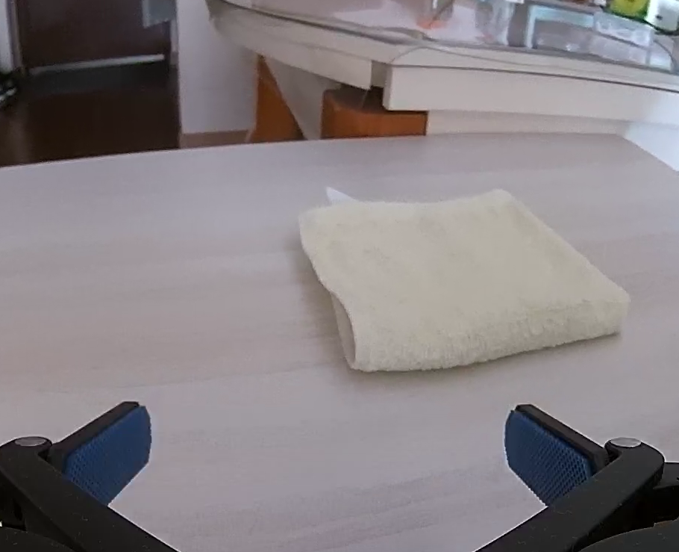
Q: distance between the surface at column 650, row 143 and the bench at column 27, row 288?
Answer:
The segment joining the surface at column 650, row 143 and the bench at column 27, row 288 has a length of 25.7 in.
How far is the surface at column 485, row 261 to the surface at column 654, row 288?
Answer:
The real-world distance between the surface at column 485, row 261 and the surface at column 654, row 288 is approximately 4.8 in.
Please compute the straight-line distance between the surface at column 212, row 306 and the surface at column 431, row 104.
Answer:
The surface at column 212, row 306 and the surface at column 431, row 104 are 12.1 in apart.
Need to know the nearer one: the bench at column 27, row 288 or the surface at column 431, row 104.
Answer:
Of the bench at column 27, row 288 and the surface at column 431, row 104, nearest the camera position is the bench at column 27, row 288.
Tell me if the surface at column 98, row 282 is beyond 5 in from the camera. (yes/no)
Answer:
Yes
